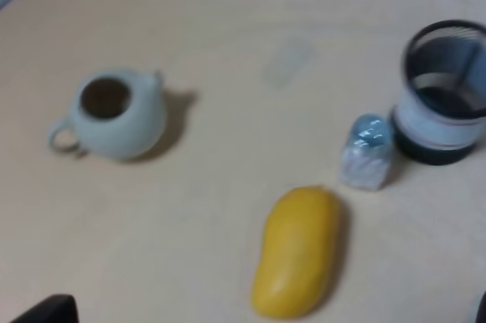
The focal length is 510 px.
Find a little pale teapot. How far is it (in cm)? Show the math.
Pixel: (116, 119)
Edge pixels: (69, 111), (166, 117)
Size in pixels = sqrt((166 - 69)^2 + (117 - 111)^2) = 97 px
Actual size: about 8.4 cm
Distance = focal length * actual size / size in pixels = 510 * 8.4 / 97 = 44.2 cm
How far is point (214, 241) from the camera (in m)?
0.454
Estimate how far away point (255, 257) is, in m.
0.446
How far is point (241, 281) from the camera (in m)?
0.439
